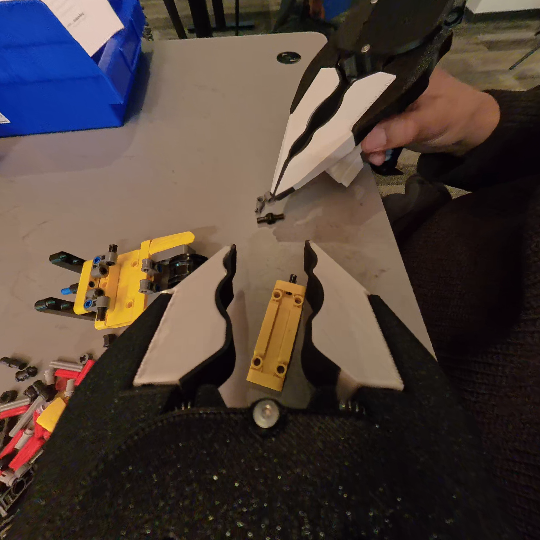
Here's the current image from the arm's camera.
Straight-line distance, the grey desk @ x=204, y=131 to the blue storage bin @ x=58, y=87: 13.9 cm.
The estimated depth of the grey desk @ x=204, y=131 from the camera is 26.0 cm.
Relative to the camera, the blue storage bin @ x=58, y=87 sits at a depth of 22.2 cm.
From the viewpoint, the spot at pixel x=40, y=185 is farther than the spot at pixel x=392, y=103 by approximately 9.2 cm.
